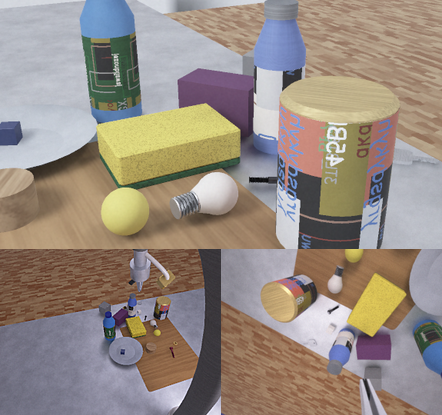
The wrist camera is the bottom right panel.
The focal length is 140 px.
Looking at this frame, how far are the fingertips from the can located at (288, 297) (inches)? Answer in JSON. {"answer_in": 7.7}
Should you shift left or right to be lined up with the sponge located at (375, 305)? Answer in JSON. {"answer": "right"}
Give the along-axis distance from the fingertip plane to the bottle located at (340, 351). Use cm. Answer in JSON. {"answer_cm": 15.4}
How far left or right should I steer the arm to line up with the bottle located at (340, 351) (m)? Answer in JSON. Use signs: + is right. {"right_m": -0.018}
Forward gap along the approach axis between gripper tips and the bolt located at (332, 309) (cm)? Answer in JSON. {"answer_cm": 24.8}
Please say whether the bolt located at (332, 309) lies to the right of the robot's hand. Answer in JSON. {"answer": false}
